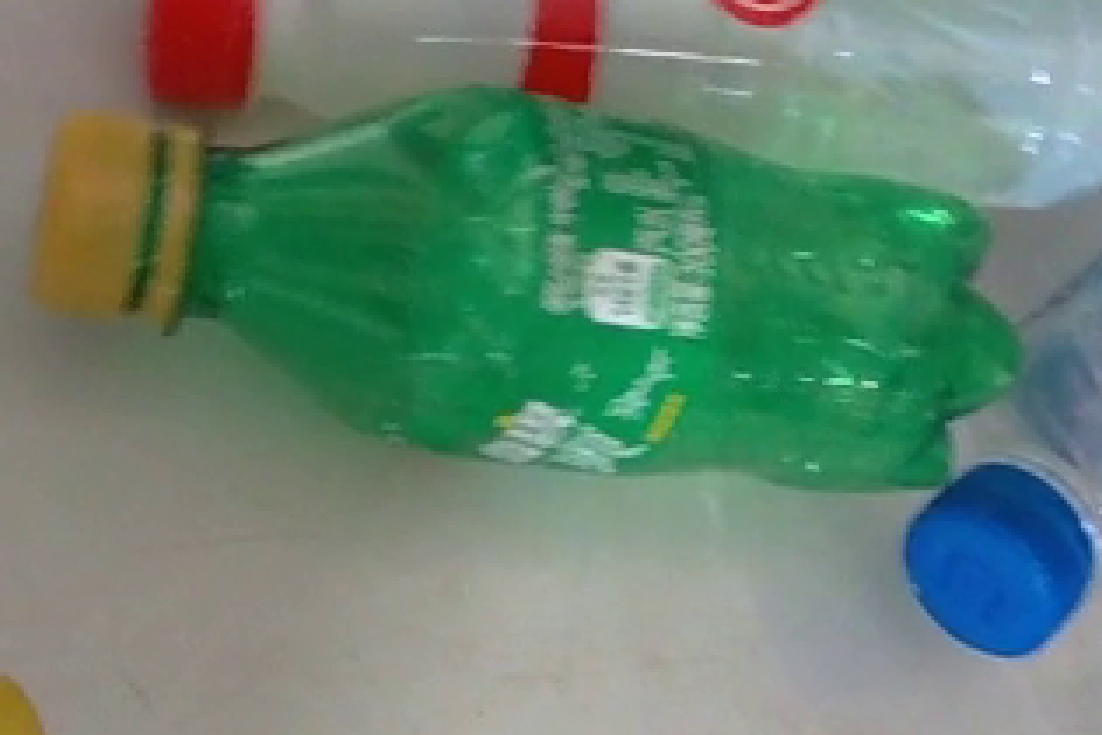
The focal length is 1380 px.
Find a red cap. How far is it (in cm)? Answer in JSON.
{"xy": [201, 33], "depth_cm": 22.9}
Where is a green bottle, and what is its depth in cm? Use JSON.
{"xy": [498, 271], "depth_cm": 19.6}
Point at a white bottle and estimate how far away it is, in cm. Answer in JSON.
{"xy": [988, 78], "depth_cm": 27.7}
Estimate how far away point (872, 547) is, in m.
0.277
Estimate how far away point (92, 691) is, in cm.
19.6
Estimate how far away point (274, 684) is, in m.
0.208
